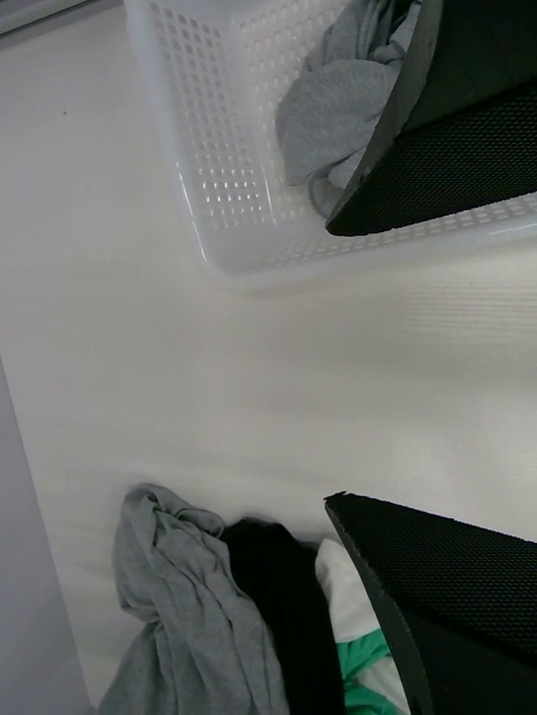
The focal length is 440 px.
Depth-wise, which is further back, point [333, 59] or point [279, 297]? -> point [279, 297]
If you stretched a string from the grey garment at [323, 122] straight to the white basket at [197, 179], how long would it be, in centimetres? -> 10.4 cm
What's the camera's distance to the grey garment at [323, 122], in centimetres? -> 31.2 cm
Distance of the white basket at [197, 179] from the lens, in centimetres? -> 34.0 cm
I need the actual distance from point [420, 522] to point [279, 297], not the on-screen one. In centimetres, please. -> 34.0 cm
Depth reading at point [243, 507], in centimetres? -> 54.0 cm
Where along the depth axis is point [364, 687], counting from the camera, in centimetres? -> 47.7 cm
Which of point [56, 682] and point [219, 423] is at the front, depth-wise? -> point [219, 423]
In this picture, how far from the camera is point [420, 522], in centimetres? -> 12.3 cm
